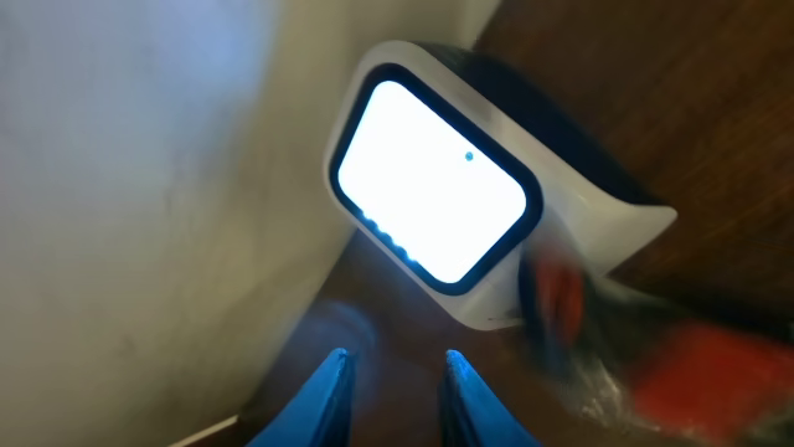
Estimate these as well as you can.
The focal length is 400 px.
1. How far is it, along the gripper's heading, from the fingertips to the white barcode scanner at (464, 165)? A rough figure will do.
Approx. 0.07 meters
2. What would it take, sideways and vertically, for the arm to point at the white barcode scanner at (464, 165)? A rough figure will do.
0.03 meters right, 0.03 meters up
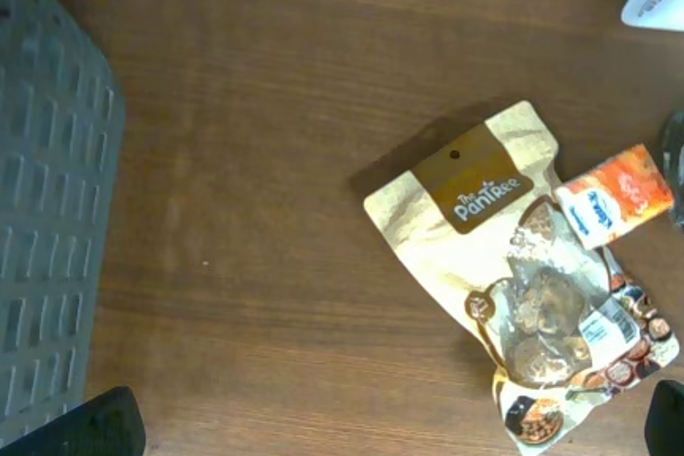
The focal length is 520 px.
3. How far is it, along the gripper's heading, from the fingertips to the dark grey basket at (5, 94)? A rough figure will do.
Approx. 0.18 meters
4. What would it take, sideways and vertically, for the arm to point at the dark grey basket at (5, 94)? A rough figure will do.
0.19 meters left, 0.02 meters up
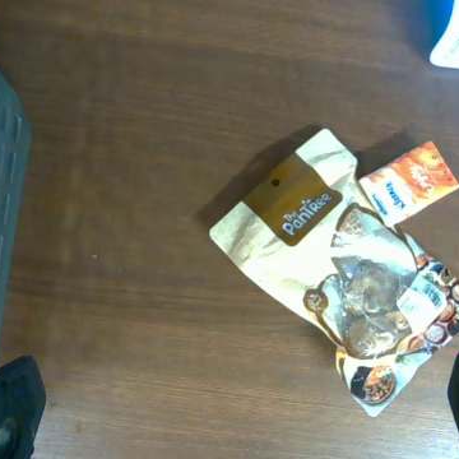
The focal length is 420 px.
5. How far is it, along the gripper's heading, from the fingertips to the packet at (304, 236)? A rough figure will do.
Approx. 0.25 meters
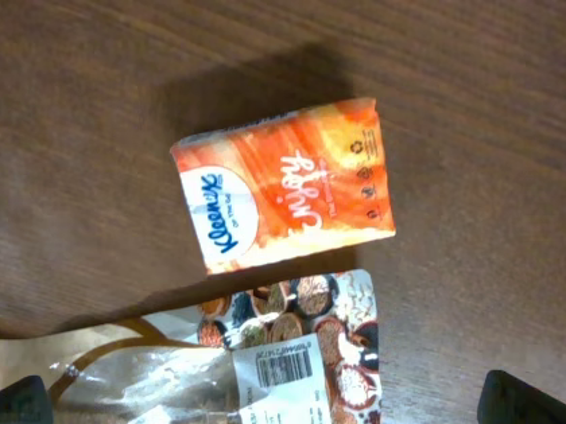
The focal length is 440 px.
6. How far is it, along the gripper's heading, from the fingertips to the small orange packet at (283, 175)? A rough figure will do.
Approx. 0.08 meters
